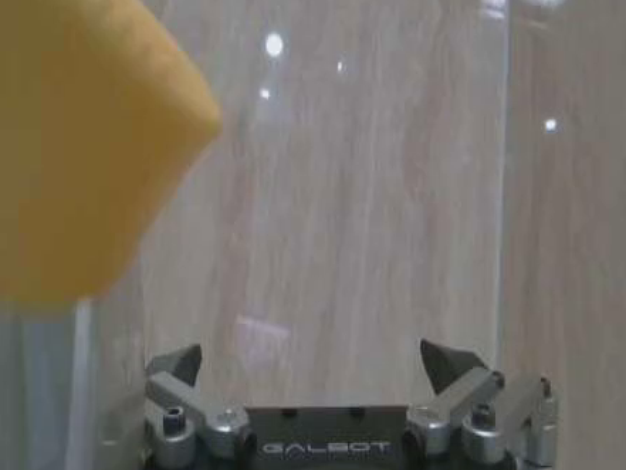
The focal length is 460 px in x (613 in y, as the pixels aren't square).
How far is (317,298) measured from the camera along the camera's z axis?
52.8 centimetres

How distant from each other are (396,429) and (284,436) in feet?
0.108

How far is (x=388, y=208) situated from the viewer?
55.1cm

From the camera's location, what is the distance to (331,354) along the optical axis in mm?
523

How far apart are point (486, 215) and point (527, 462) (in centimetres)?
42.8

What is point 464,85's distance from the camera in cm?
58.0

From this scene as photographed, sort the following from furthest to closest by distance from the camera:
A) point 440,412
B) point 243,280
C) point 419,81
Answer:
point 419,81
point 243,280
point 440,412

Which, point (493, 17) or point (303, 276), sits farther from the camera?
point (493, 17)

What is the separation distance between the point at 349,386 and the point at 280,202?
0.573ft

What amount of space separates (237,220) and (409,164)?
21.4 cm

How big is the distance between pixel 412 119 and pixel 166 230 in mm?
311

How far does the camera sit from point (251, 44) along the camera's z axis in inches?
21.55

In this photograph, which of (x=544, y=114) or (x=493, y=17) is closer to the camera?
(x=544, y=114)

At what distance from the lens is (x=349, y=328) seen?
52.9 cm

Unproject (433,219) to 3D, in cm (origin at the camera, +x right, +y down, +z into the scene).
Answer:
(14.5, -1.5, 55.6)

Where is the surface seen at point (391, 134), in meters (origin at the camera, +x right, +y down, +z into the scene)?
(0.095, -0.093, 0.561)

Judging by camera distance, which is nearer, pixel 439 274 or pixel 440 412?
pixel 440 412

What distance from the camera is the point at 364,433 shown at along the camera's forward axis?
0.135 meters

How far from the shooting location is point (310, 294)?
52.8cm

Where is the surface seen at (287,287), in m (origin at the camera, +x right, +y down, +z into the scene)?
(-0.030, 0.045, 0.524)

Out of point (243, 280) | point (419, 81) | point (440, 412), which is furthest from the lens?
point (419, 81)

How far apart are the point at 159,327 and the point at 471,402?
417 millimetres

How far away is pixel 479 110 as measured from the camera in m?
0.577
